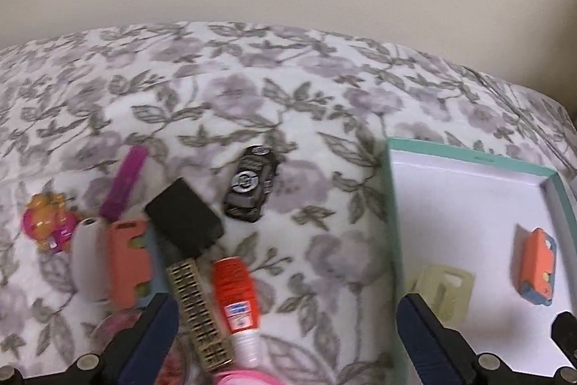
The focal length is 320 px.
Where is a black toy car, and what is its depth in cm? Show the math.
Position in the image: (251, 184)
Edges: (233, 175), (271, 190)
Size in pixels = sqrt((271 - 233)^2 + (190 - 175)^2) = 41 px
Real size ≈ 3.3 cm
Depth = focal length * real size / size in pixels = 320 * 3.3 / 41 = 25.8 cm
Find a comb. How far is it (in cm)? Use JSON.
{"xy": [210, 343], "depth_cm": 18.7}
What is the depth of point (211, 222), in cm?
22.0
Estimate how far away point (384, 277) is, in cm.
23.1
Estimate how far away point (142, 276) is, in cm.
20.1
